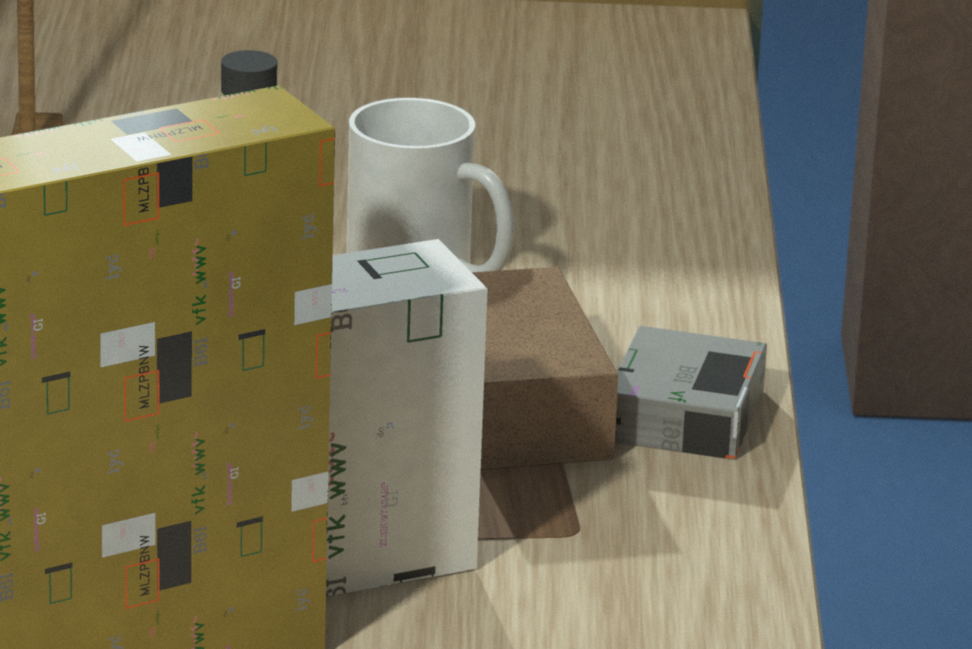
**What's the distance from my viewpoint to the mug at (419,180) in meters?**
2.38 m.

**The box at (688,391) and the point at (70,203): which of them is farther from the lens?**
The box at (688,391).

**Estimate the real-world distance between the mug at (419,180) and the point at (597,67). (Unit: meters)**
0.43 m.

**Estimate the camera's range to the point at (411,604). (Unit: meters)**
2.11 m.

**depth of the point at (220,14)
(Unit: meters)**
2.84 m.

